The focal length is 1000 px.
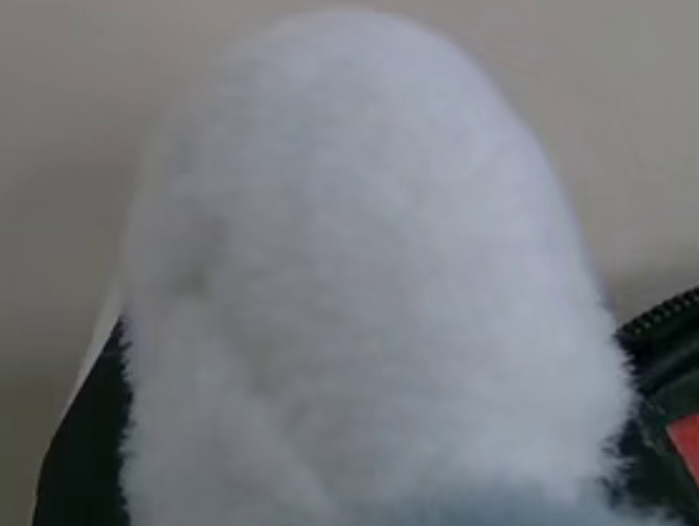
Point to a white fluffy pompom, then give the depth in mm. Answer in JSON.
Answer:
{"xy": [350, 285], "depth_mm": 82}

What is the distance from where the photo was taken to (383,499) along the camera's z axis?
0.229 feet

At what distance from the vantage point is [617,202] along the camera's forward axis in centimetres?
15.6

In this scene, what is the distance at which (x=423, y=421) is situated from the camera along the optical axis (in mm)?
74

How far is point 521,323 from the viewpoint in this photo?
0.08m

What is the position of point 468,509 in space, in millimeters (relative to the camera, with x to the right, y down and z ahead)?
(8, 16, 69)

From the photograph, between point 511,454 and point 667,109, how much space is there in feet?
0.35

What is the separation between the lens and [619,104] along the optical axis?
163mm

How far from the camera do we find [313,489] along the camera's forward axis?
0.233 ft

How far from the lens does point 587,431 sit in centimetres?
7.8

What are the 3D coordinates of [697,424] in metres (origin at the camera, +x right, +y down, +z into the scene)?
(0.046, 0.021, 0.143)

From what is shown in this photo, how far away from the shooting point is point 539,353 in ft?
0.27

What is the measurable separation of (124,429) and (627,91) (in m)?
0.11
